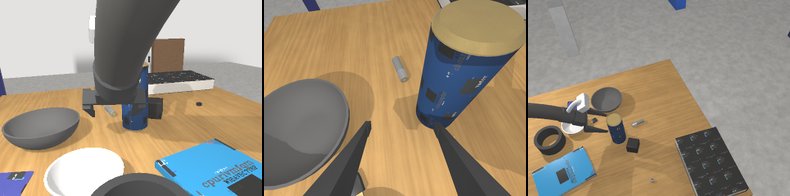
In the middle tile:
1. depth from camera for the spot at pixel (417, 155)
Answer in millimeters. Number only.
164
2. What's the depth to the can @ (465, 56) in millimeters? Number only.
70
3. Camera distance of the battery @ (399, 69) in millimeters? Number only.
218
4. For the log: distance between the can @ (465, 56) and the spot at pixel (523, 145) in millimeters? Number only.
172
5. how far is the spot at pixel (334, 72) from the USB stick @ (358, 186) in real life
Answer in millimeters. Number only.
190
6. The bowl @ (302, 130) to the spot at pixel (390, 68), how far in millimeters? Number only.
166
7. depth of the bowl @ (302, 130)
Answer in millimeters. Number only.
185
8. Which is at less depth: the USB stick @ (358, 186) or the spot at pixel (418, 58)?
USB stick @ (358, 186)
